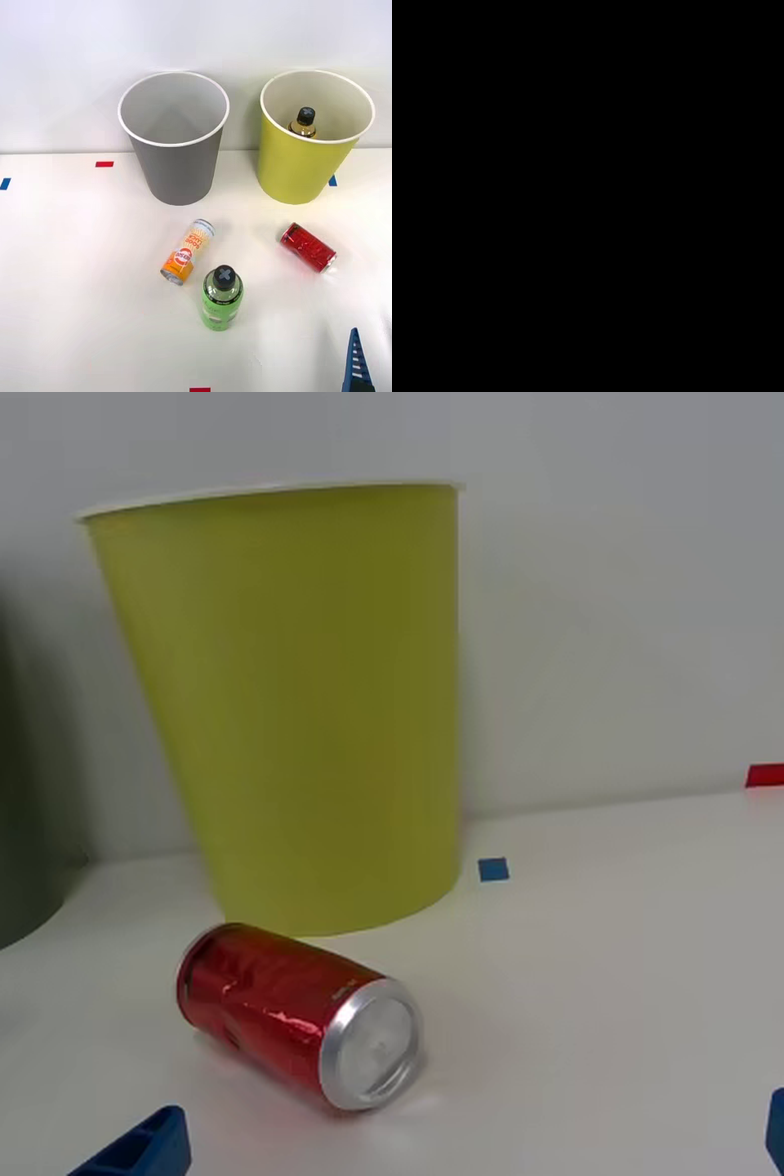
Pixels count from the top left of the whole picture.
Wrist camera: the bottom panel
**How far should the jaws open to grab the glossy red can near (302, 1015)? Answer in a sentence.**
In reality, the glossy red can near (302, 1015) is 55 millimetres wide.

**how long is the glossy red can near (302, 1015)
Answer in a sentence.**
Judging from the image, the glossy red can near (302, 1015) is about 112 millimetres long.

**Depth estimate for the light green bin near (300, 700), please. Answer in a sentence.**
The camera is separated from the light green bin near (300, 700) by 389 millimetres.

